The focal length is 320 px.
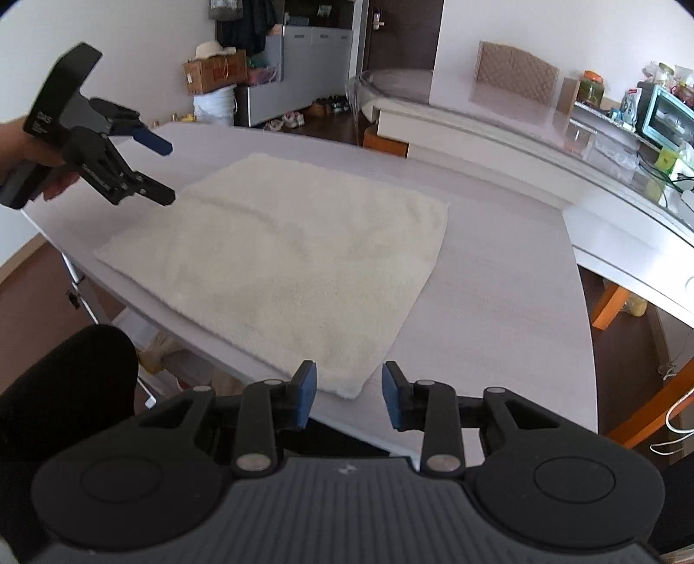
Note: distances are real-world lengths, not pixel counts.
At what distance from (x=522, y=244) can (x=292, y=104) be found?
8.821 ft

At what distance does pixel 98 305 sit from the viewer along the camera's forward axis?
472mm

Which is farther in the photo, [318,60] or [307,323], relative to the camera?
[318,60]

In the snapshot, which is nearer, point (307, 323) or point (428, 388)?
point (428, 388)

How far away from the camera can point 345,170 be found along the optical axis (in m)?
0.403

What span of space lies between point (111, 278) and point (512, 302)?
0.349m

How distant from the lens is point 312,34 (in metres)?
2.092

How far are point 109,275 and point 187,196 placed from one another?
0.470 ft

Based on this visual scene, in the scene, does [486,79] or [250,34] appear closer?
[486,79]

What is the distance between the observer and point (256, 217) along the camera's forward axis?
30.1 cm

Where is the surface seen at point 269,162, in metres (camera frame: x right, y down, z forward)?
(-0.110, -0.179, 0.409)

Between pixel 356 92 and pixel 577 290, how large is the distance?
471 millimetres

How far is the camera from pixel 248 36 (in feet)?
5.630

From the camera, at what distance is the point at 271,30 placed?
5.904 feet

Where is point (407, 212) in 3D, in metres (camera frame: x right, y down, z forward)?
(0.063, -0.085, 0.333)

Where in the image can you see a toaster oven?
(664,117)

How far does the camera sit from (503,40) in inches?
45.42

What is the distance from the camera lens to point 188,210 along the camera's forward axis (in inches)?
12.27
